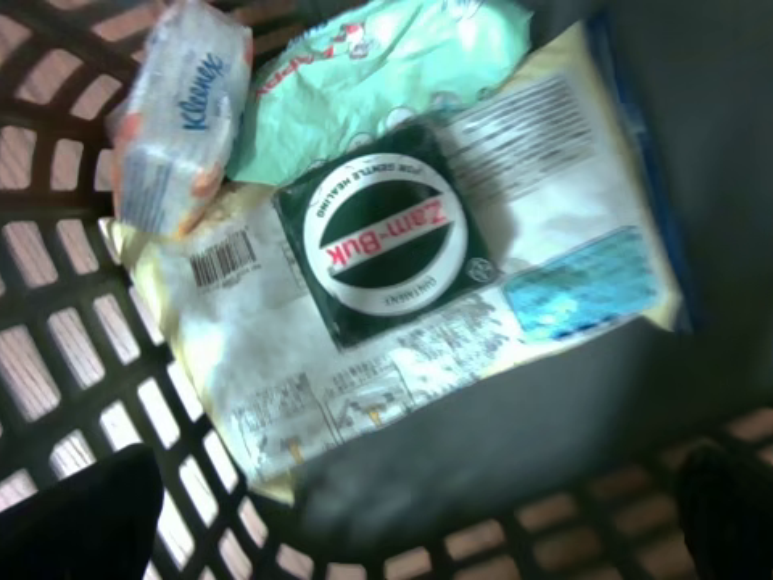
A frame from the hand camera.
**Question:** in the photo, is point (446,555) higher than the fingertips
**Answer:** no

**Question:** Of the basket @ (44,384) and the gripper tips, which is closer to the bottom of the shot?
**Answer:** the gripper tips

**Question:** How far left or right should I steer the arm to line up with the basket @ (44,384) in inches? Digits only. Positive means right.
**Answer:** -4.1

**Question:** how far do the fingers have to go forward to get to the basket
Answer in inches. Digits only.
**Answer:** 2.0

